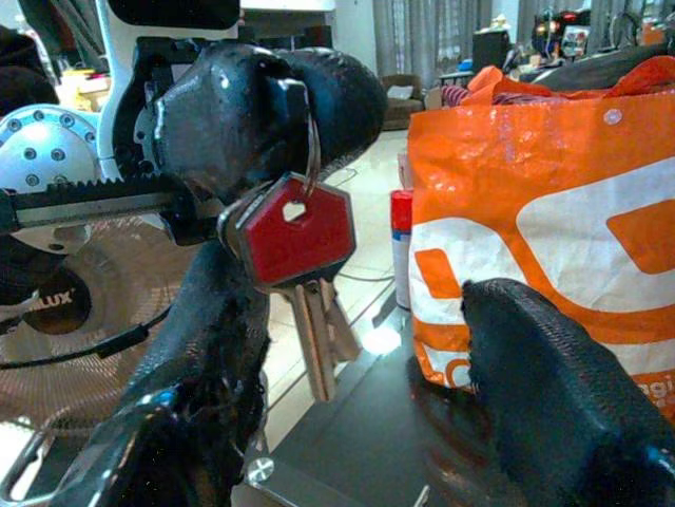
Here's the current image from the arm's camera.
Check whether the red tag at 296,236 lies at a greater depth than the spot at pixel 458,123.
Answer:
Nope
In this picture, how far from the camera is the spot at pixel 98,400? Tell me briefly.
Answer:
Roughly 703 mm.
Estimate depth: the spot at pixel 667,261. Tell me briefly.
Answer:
Roughly 339 mm.
